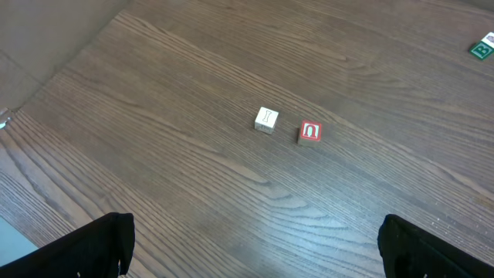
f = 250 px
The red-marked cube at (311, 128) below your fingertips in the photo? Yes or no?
no
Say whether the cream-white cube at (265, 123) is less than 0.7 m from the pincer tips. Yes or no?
yes
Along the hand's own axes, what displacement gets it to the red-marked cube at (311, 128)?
right: 0.099 m / down: 0.084 m / forward: 0.286 m
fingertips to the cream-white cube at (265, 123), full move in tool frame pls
right: 0.027 m / down: 0.080 m / forward: 0.295 m
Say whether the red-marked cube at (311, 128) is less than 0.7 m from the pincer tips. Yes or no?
yes
